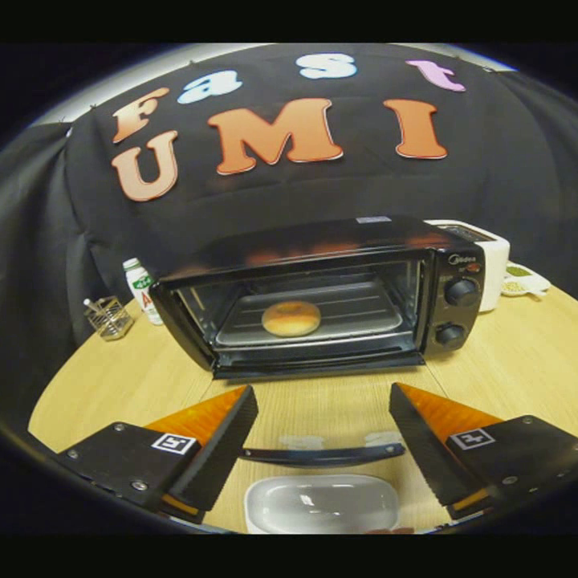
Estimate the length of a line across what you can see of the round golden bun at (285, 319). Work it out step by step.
Physical size ≈ 7.8 cm
Opposite edges: (262, 319), (320, 319)
Size in the image = 320 − 262 = 58 px
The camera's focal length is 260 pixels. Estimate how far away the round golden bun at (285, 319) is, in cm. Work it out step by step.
Distance from the camera = focal length × physical size / size in the image = 260 × 7.8 / 58 = 35.0 cm
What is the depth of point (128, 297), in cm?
104.8
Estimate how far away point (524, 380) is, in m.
0.254
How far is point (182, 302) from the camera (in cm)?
28.5
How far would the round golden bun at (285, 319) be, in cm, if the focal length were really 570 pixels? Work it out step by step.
Distance from the camera = focal length × physical size / size in the image = 570 × 7.8 / 58 = 76.7 cm
